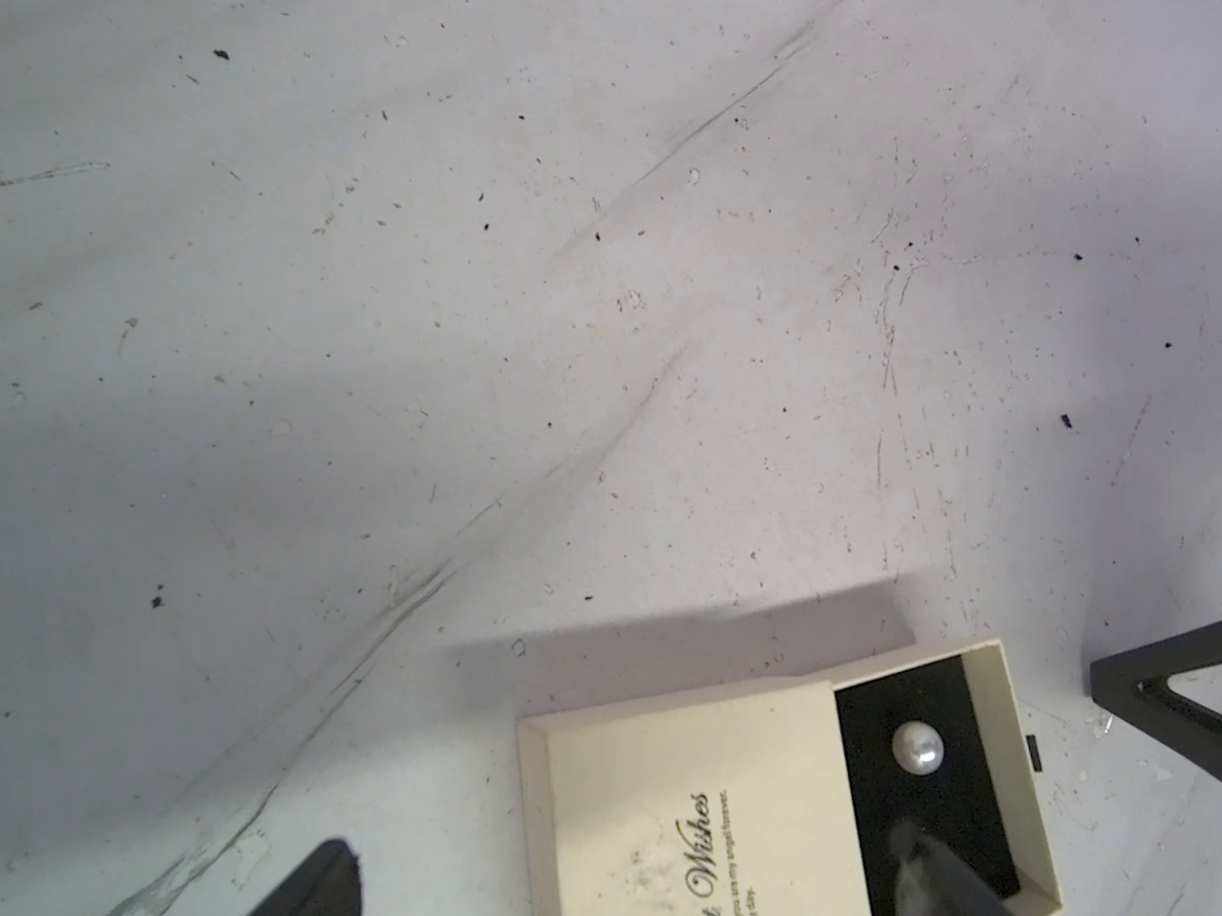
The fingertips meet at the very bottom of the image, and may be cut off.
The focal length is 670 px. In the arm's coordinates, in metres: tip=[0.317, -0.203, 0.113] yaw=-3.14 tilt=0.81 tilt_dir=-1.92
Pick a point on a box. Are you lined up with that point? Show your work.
Box: at (710, 808)
Where the gripper would land if lowered straight down: (549, 815)
Error right in the image: about 0.040 m
Error up in the image: about 0.000 m
Image right, in the arm's axes = (cos(yaw), sin(yaw)) = (cos(-3.14), sin(-3.14)) = (-1.000, -0.002)
Image up, in the arm's axes = (-sin(yaw), cos(yaw)) = (0.002, -1.000)
Move = error right * image right + error up * image up = 0.040 * (-1.000, -0.002) + 0.000 * (0.002, -1.000) = (-0.040, 0.000) m
New position = tip + move = (0.317, -0.203) + (-0.040, 0.000) = (0.277, -0.203) m
Length of the move = sqrt((-0.040)^2 + 0.000^2) = 0.040 m
Lined up (within 0.02 m)? 0.040 >= 0.02, so no
